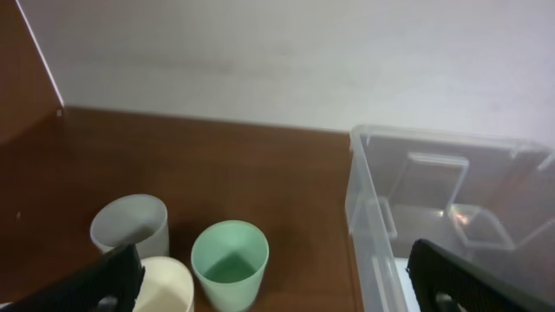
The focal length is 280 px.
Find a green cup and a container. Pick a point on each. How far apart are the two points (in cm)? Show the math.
Green cup: pixel (230, 254), depth ≈ 34.3 cm
Container: pixel (455, 190), depth ≈ 43.9 cm
Gap across the image ≈ 34.4 cm
Depth gap = 43.9 − 34.3 = 9.6 cm
Straight-line distance = √(gap across the image² + depth gap²) = √(34.4² + 9.6²) = 35.7 cm
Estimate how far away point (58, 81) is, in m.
0.636
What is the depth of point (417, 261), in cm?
9.1
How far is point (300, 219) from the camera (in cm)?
43.3
